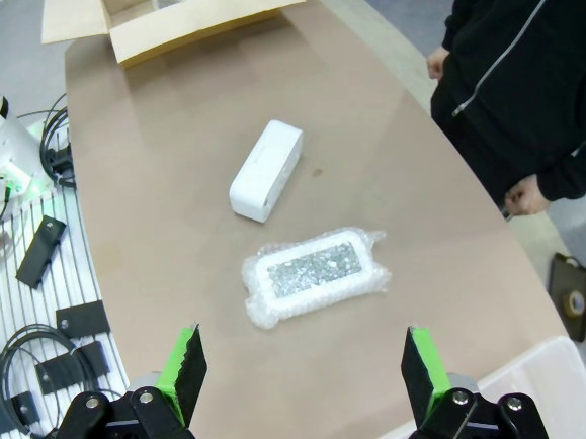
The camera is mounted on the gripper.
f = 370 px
Is the spot at (533, 384) further back in the scene than the spot at (171, 153)? True or false?
False
how far away is the spot at (134, 290) from the camera in this shot
Answer in millimetres.
460 mm from the camera.
Tell me the distance between the spot at (171, 153) and the spot at (533, 384). Answer in millimetres.
It comes to 652 mm.
Camera distance of the spot at (239, 420) in millimetres?
It's about 396 mm away.
Does the camera see the spot at (454, 225) from a shorter distance than the spot at (300, 351)? True or false?
False
